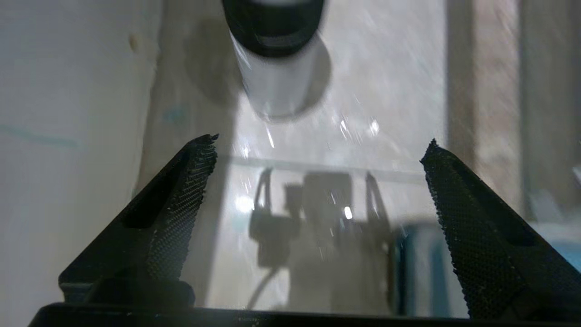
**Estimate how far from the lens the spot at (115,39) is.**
Close to 23.6 centimeters.

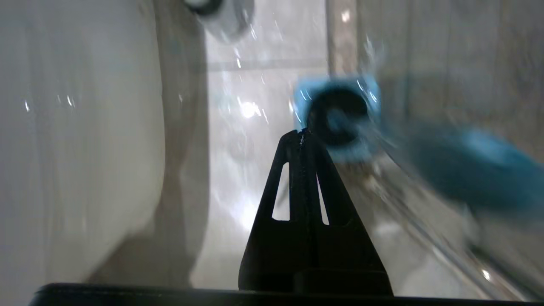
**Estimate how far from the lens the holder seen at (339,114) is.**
Close to 32.0 centimeters.

